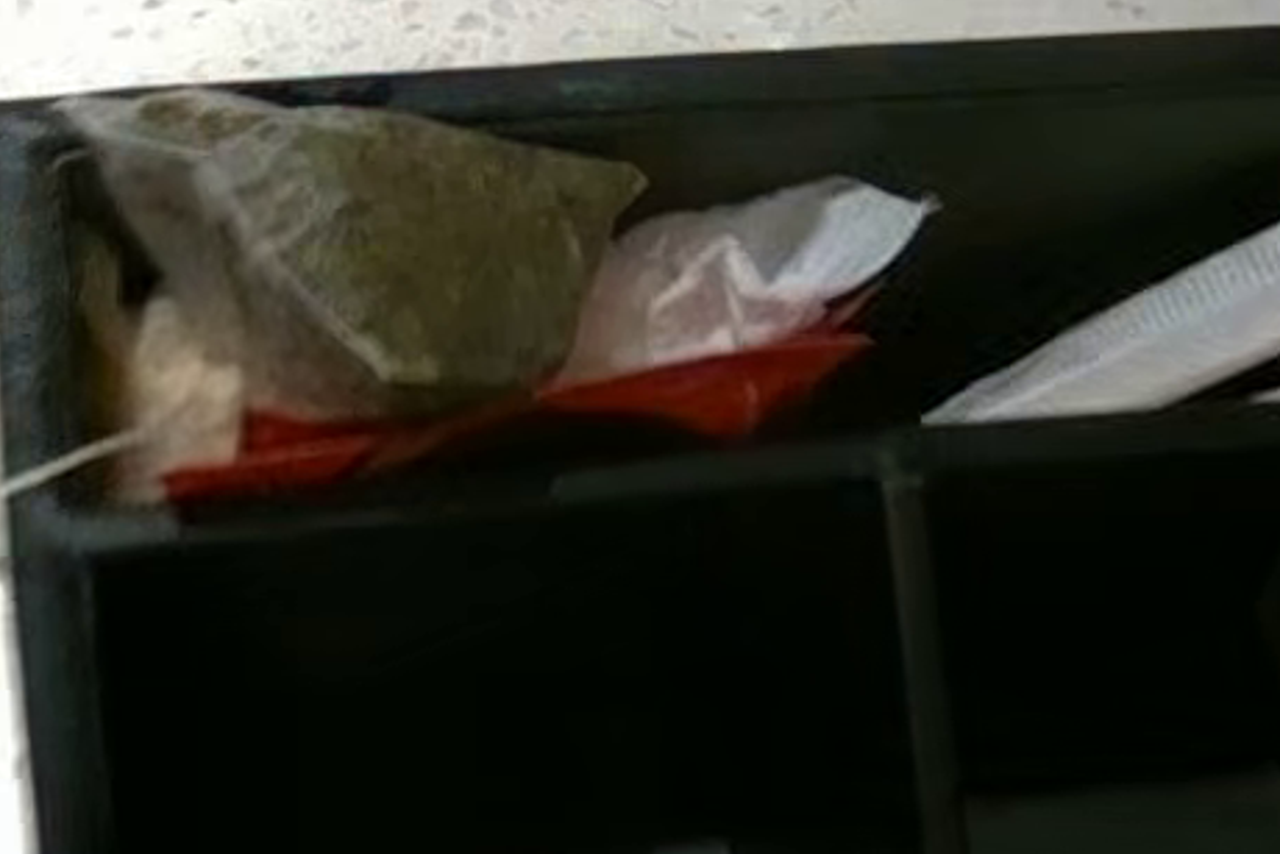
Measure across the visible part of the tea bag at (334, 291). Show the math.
True size ≈ 2.6 cm
Endpoints: (320, 419), (356, 110)
Size in the image = √((356 - 320)² + (419 - 110)²) = 311 px
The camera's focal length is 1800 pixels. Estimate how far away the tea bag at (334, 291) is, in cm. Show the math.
Depth = focal length · true size / size in the image = 1800 · 2.6 / 311 = 15.0 cm
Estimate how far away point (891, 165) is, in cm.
17.5
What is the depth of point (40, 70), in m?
0.259
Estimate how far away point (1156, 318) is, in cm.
18.7
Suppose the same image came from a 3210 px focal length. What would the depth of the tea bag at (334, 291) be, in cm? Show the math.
Depth = focal length · true size / size in the image = 3210 · 2.6 / 311 = 26.8 cm
